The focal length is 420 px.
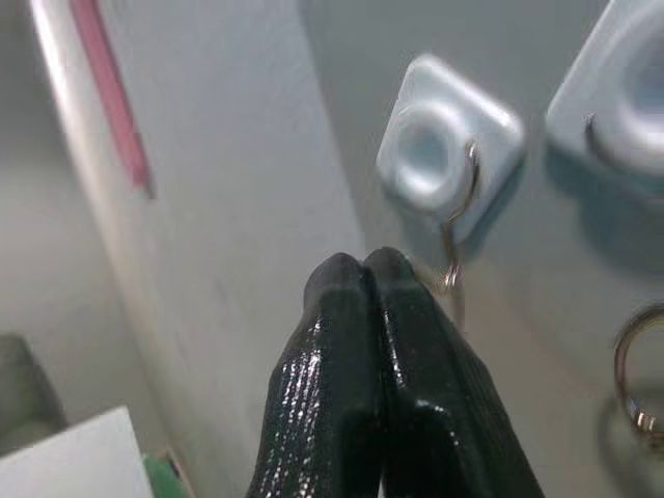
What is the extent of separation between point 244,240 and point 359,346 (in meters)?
0.249

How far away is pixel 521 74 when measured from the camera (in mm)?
90

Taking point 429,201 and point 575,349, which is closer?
point 575,349

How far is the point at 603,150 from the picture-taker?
0.080 meters

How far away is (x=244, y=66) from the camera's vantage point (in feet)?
0.718

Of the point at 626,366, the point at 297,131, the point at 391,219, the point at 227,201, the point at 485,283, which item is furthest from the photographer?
the point at 227,201

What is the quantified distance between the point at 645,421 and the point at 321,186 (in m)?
0.138

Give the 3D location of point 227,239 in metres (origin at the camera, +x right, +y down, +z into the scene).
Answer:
(-0.084, -0.004, 0.339)

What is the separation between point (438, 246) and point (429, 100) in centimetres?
4.2

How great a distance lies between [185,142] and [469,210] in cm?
30.3

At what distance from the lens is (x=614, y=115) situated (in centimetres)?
7.7

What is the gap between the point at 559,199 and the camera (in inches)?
3.61

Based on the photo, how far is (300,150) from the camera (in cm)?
19.4

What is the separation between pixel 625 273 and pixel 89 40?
2.047 ft

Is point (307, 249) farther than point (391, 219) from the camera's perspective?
Yes

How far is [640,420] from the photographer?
0.088 meters

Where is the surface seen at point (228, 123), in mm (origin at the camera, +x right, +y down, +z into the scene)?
(-65, -75, 263)

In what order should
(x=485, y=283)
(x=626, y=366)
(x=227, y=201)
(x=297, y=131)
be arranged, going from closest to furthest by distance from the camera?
(x=626, y=366) < (x=485, y=283) < (x=297, y=131) < (x=227, y=201)

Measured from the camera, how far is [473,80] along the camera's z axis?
0.331 ft

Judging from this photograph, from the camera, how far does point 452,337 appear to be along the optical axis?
0.067 metres

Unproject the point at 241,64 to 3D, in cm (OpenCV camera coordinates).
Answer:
(-4.8, -9.4, 22.0)

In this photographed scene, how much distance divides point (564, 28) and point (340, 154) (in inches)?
3.75

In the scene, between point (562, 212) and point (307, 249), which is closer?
point (562, 212)
